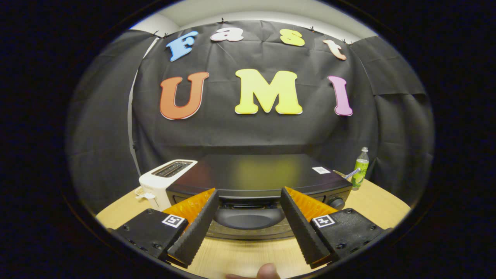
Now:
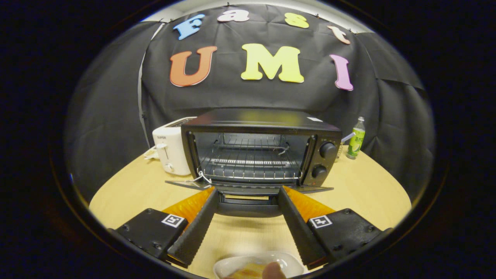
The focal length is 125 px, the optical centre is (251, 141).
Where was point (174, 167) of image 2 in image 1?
hidden
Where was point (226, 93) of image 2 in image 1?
[219, 130]
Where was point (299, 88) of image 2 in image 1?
[297, 121]
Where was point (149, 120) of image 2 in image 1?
[140, 152]
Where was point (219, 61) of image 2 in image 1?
[211, 90]
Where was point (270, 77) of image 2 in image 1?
[266, 110]
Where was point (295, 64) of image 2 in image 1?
[293, 92]
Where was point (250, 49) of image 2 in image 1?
[244, 76]
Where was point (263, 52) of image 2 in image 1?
[258, 79]
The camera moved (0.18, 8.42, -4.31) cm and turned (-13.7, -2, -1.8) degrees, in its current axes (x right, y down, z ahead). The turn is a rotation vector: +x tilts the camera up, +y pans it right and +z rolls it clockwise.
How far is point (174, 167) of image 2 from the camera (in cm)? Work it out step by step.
Same point in image 1: hidden, so can't triangulate
Depth by eye ≈ 30.9 cm
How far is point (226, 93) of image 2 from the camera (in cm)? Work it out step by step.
Same point in image 1: (219, 130)
Lens distortion: too large to triangulate
Depth by eye ≈ 60.9 cm
